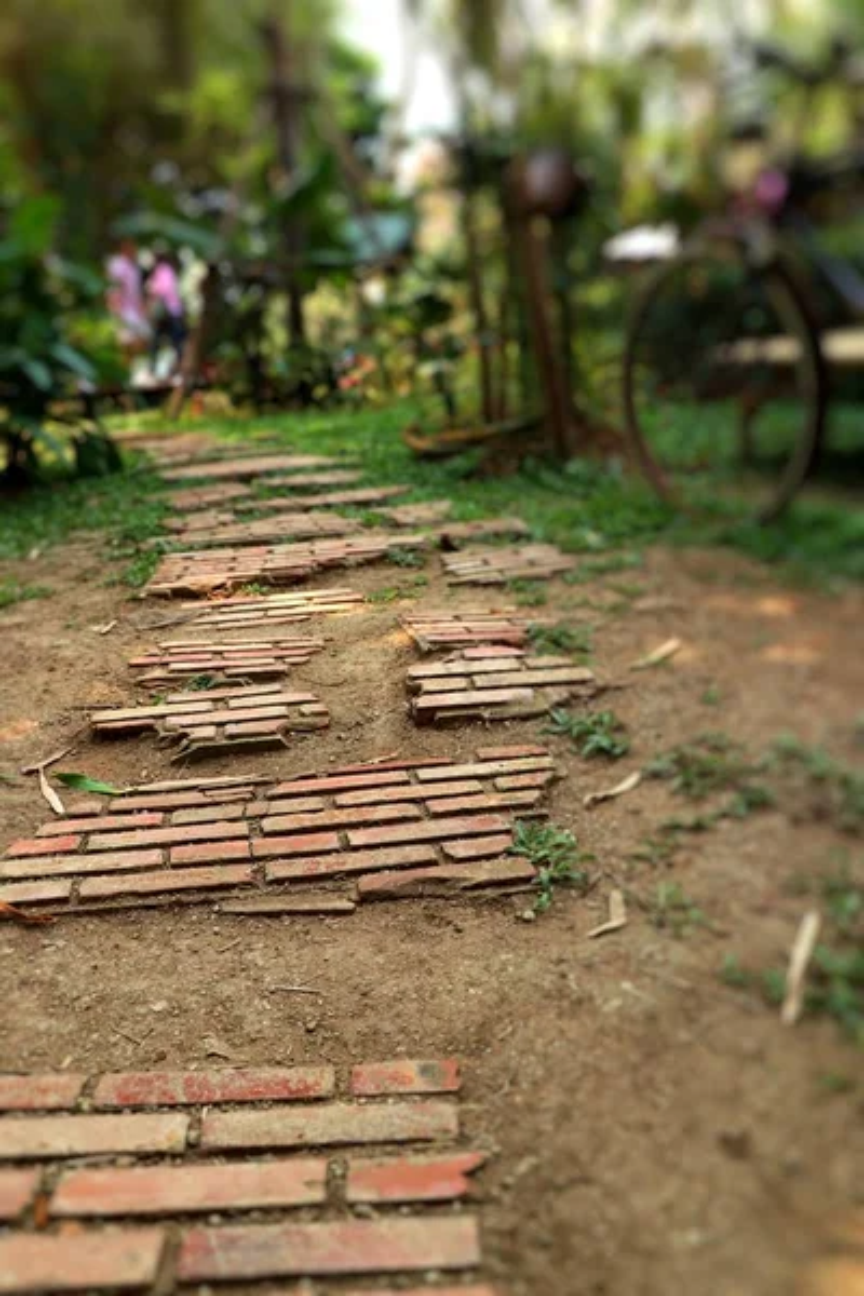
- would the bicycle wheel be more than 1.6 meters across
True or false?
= False
